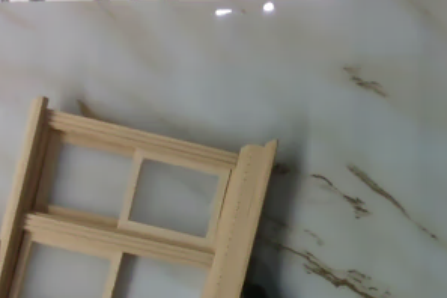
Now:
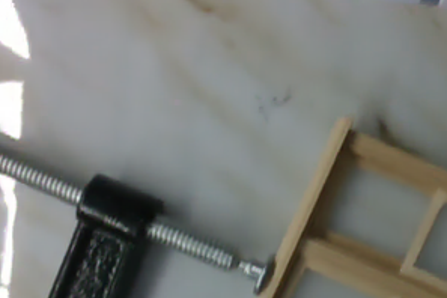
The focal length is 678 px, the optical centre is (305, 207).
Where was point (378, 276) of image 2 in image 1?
[99, 235]
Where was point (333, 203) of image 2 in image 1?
[49, 180]
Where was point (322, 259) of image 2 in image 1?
[46, 231]
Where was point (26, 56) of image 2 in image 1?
out of view
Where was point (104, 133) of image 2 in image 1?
out of view
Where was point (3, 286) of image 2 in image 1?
out of view
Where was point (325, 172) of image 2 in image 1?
[27, 148]
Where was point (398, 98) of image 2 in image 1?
[90, 81]
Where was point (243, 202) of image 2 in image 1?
out of view
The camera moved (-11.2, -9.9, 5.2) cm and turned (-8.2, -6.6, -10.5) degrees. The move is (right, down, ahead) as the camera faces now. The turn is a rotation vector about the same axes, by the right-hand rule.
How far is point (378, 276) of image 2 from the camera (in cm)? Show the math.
Same point in image 1: (99, 235)
Lens distortion: small
With the camera's turn undone = (99, 235) rotated by (8.2, 6.6, 10.5) degrees = (187, 108)
Shift in x = 187 - 378 = -191 px
Pixels from centre = 187 - 305 = -118 px
Depth = (focal length * move right - pixels from centre * move ahead) / shift = (678 * (-11.2) - (-118) * 5.2) / (-191) = (-7593.6 - (-613.6)) / (-191) = -6980 / (-191) = 36.5 cm
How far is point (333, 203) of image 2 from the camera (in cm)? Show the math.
Same point in image 1: (49, 180)
Lens distortion: small
With the camera's turn undone = (49, 180) rotated by (8.2, 6.6, 10.5) degrees = (148, 46)
Shift in x = 148 - 333 = -185 px
Pixels from centre = 148 - 305 = -157 px
Depth = (focal length * move right - pixels from centre * move ahead) / shift = (678 * (-11.2) - (-157) * 5.2) / (-185) = (-7593.6 - (-816.4)) / (-185) = -6777.2 / (-185) = 36.6 cm
